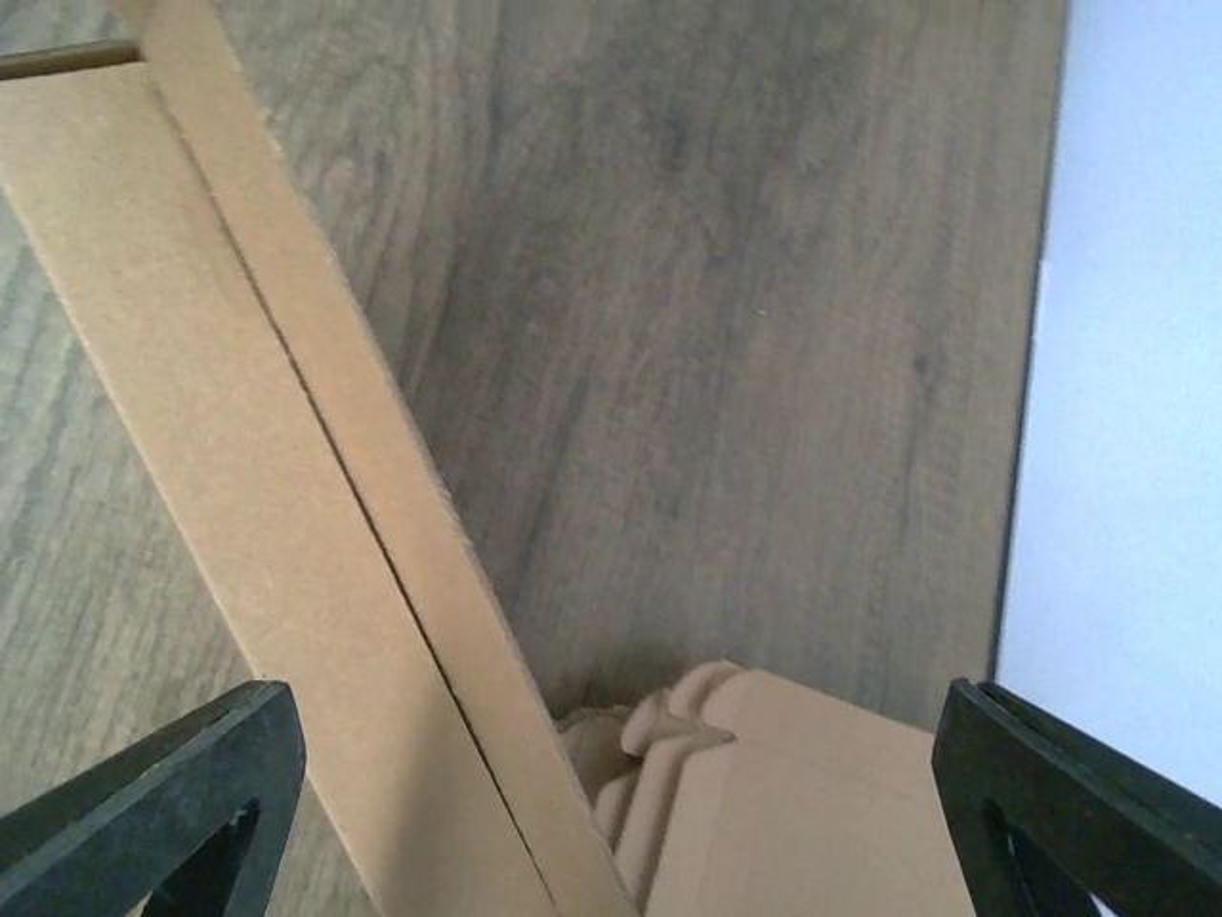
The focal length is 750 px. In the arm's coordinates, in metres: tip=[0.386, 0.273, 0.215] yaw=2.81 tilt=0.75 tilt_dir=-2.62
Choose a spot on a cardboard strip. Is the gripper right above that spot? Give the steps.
Cardboard strip: pixel (291, 258)
Spot straight below the gripper: (467, 663)
Gap right in the picture ≈ -0.035 m
Gap up in the picture ≈ 0.074 m
Picture right, in the arm's axes = (cos(yaw), sin(yaw)) = (cos(2.81), sin(2.81)) = (-0.946, 0.326)
Picture up, in the arm's axes = (-sin(yaw), cos(yaw)) = (-0.326, -0.946)
Move = gap right * picture right + gap up * picture up = -0.035 * (-0.946, 0.326) + 0.074 * (-0.326, -0.946) = (0.009, -0.081) m
New position = tip + move = (0.386, 0.273) + (0.009, -0.081) = (0.395, 0.192) m
Length of the move = sqrt(0.009^2 + (-0.081)^2) = 0.081 m
Lined up (within 0.02 m)? 0.081 >= 0.02, so no
